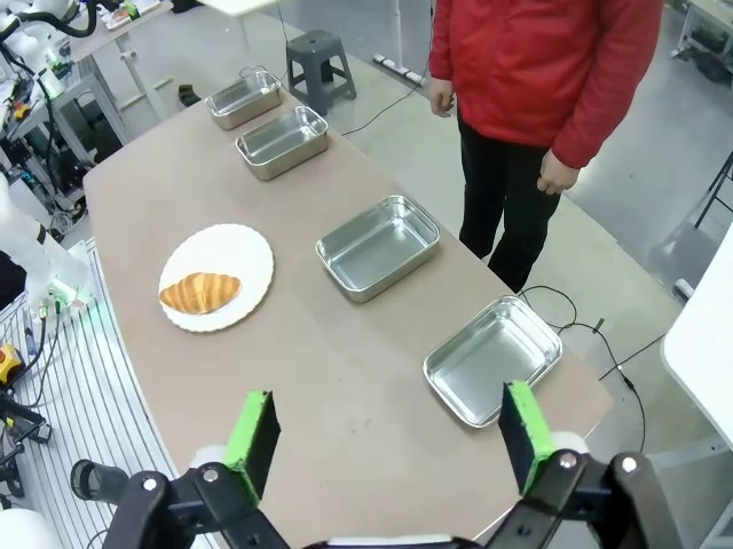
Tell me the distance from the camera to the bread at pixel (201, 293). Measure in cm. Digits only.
65.3
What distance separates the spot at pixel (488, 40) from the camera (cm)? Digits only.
69.2
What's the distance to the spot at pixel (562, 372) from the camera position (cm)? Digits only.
57.0
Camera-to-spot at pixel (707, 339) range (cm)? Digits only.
56.4
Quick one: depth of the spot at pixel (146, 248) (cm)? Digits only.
77.5
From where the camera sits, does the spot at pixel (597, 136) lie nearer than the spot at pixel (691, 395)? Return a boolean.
false
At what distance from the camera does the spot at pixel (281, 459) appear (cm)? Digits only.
54.7
